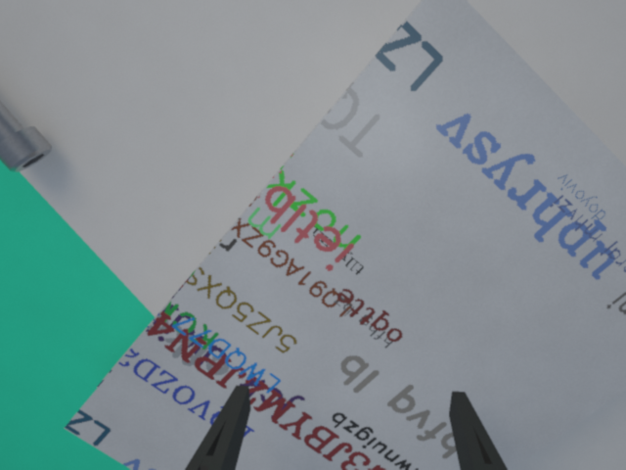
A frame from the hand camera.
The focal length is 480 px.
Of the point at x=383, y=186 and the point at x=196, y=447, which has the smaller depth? The point at x=383, y=186.
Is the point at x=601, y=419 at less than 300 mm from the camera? Yes.
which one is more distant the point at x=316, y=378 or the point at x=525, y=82 The point at x=316, y=378.
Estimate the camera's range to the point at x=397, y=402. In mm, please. Roughly 174 mm.
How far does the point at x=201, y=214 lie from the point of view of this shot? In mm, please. Roughly 183 mm.
